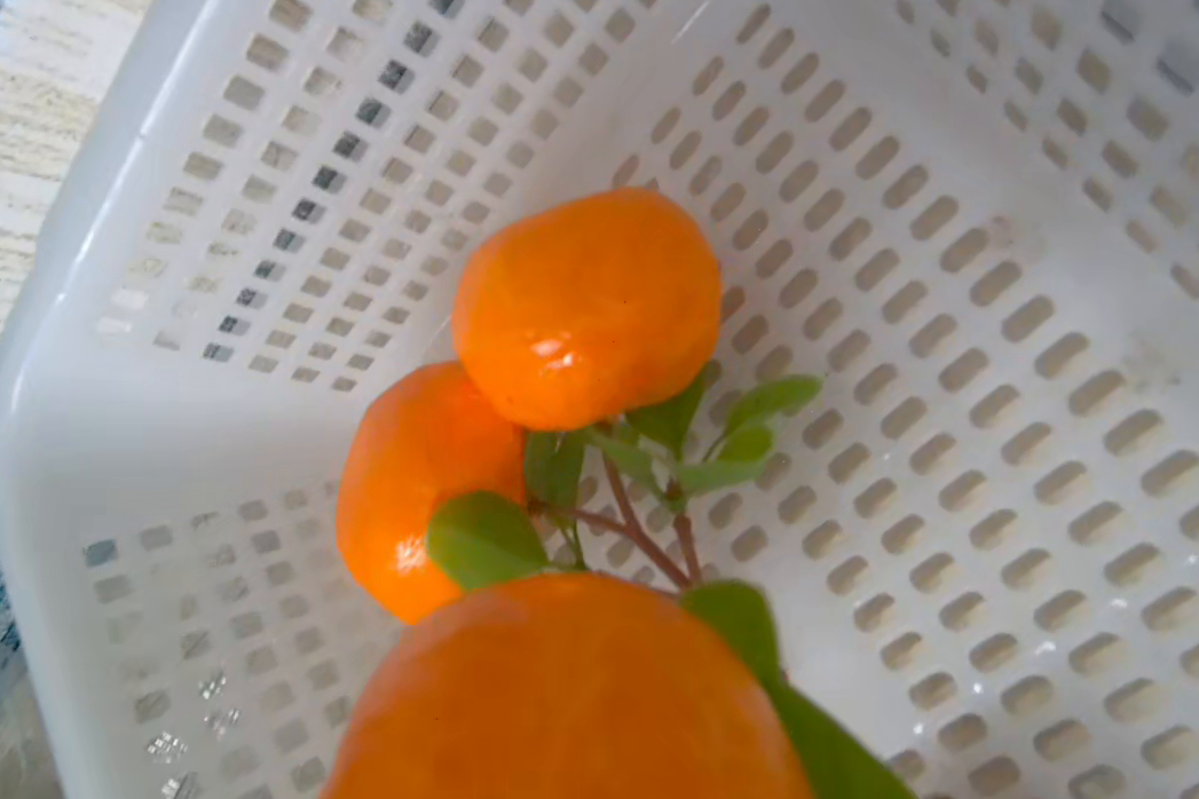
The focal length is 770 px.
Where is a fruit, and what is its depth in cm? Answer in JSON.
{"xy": [434, 441], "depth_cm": 18.3}
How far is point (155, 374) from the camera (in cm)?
21.9
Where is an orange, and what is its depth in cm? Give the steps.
Location: (586, 302)
Endpoints: (458, 355), (718, 266)
Span in pixels = √((718 - 458)² + (355 - 266)²) = 275 px
Physical span ≈ 5.9 cm
Depth = focal length · physical span / span in pixels = 770 · 5.9 / 275 = 16.5 cm
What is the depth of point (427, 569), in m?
0.179
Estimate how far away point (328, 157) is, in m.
0.197
